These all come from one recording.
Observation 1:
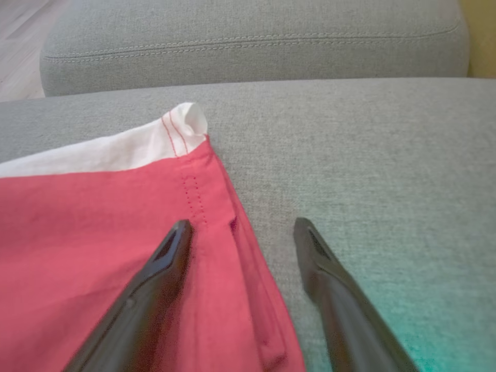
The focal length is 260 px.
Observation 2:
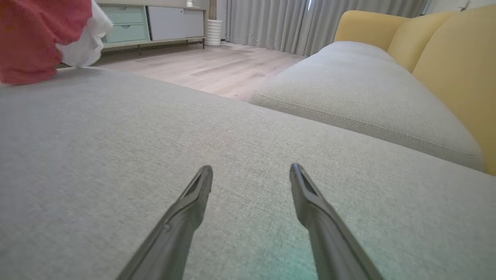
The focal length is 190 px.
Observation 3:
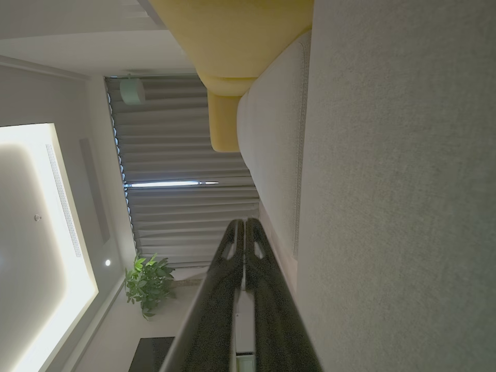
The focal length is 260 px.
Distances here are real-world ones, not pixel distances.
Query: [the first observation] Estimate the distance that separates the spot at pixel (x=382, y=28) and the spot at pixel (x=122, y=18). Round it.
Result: ~29 cm.
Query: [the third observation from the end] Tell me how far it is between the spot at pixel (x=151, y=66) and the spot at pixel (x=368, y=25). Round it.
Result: ~24 cm.
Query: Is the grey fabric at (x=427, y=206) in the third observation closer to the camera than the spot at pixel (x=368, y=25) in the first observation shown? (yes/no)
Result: Yes.
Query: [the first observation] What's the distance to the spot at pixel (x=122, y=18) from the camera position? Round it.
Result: ~31 cm.
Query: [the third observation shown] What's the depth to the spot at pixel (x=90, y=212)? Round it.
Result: ~330 cm.
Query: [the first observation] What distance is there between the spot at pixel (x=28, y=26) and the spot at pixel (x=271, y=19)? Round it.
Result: ~172 cm.
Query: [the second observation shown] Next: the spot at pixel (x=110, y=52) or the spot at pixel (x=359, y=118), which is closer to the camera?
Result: The spot at pixel (x=359, y=118).
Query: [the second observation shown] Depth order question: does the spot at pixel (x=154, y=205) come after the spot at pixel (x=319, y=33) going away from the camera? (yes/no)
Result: No.
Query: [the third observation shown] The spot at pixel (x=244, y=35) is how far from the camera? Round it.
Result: ~65 cm.
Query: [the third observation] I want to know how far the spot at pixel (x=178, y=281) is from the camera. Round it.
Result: ~355 cm.
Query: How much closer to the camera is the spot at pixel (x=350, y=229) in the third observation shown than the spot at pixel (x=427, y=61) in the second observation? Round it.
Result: 71 cm.
